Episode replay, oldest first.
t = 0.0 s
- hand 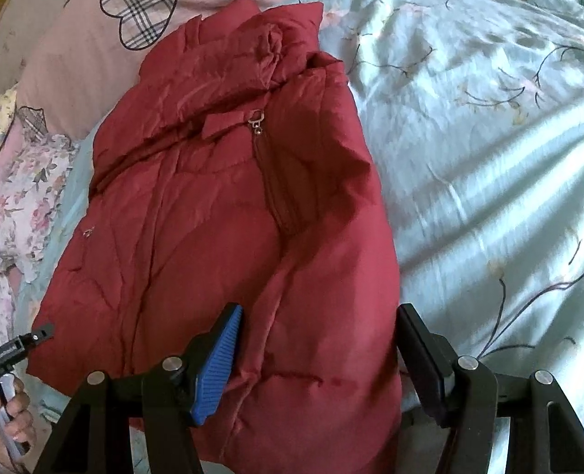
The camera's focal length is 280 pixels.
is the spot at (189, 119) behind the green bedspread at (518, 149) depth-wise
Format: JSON {"value": true}
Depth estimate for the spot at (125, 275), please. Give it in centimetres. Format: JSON {"value_cm": 27.4}
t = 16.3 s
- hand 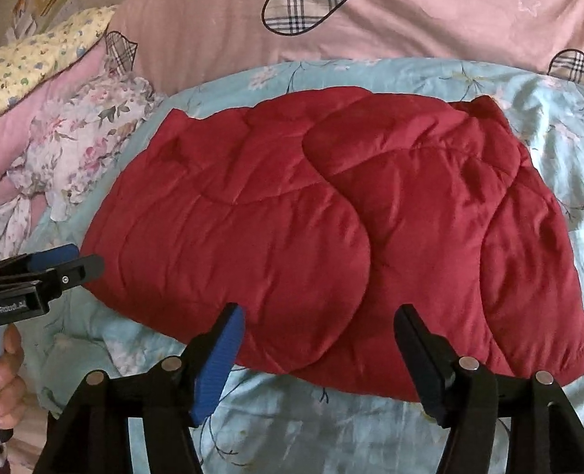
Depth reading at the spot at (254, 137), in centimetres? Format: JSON {"value_cm": 26.6}
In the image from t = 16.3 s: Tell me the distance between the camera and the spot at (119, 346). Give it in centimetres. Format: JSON {"value_cm": 26.5}
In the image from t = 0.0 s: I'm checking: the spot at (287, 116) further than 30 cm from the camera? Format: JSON {"value": false}
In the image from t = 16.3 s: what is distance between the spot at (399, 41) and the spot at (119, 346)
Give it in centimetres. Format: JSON {"value_cm": 64.8}
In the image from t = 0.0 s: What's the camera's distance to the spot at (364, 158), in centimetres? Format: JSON {"value_cm": 13.7}
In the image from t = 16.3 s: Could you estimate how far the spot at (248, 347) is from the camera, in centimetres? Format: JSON {"value_cm": 16.6}
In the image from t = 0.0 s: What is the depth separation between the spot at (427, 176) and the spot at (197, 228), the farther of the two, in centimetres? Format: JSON {"value_cm": 5.5}
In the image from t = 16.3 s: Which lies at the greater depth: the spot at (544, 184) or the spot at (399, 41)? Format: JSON {"value": "spot at (399, 41)"}
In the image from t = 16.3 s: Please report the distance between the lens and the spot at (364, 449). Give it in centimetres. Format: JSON {"value_cm": 14.8}
